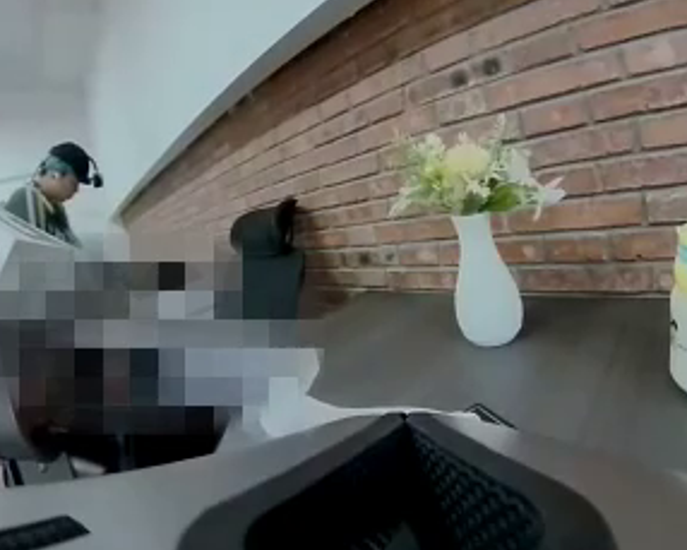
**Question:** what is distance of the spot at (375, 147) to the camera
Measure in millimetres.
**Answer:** ~829 millimeters

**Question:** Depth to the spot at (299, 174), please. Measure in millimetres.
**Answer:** ~1094 millimeters

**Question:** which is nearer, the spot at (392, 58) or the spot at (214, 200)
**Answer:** the spot at (392, 58)

